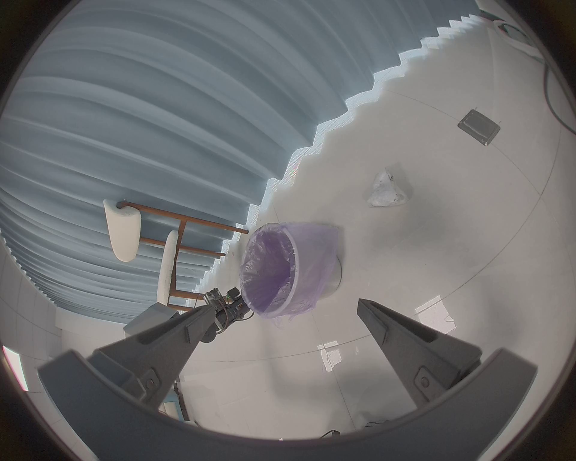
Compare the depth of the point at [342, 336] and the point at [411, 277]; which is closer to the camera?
point at [411, 277]
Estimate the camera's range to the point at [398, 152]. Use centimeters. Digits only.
41.0
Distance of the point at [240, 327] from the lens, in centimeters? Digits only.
78.5
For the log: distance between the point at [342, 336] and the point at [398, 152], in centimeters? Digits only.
61.6
